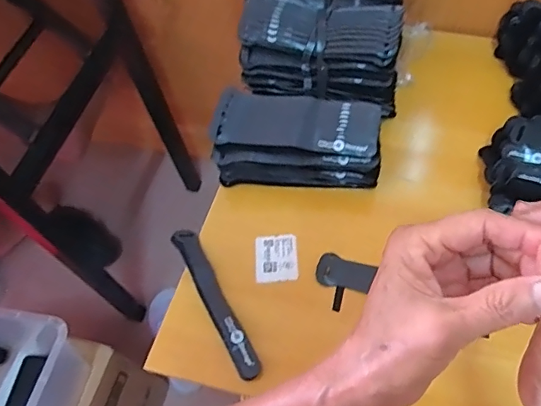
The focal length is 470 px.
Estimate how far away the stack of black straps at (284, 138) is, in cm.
59.1
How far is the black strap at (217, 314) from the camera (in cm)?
51.4
